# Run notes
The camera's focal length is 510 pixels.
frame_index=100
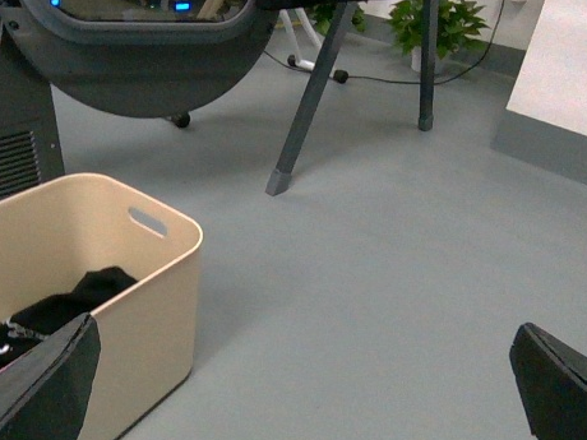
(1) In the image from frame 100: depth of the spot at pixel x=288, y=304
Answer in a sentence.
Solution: Measured from the camera, the spot at pixel x=288, y=304 is 35.4 in away.
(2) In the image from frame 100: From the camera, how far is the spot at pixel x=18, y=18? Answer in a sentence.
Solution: From where the picture was taken, the spot at pixel x=18, y=18 is about 31.9 in away.
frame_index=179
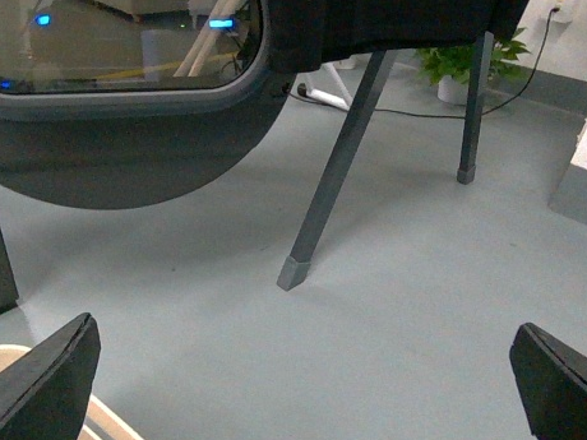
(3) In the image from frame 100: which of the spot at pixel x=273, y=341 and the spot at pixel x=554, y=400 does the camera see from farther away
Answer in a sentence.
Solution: Of the spot at pixel x=273, y=341 and the spot at pixel x=554, y=400, the more remote from the camera is the spot at pixel x=273, y=341.
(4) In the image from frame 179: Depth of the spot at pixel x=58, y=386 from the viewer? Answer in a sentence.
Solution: Looking through the camera, the spot at pixel x=58, y=386 is about 3.1 in away.
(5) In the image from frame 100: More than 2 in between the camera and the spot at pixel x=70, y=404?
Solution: yes
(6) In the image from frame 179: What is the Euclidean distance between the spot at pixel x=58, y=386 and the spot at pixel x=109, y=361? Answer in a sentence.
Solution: The distance separating the spot at pixel x=58, y=386 and the spot at pixel x=109, y=361 is roughly 28.7 in.
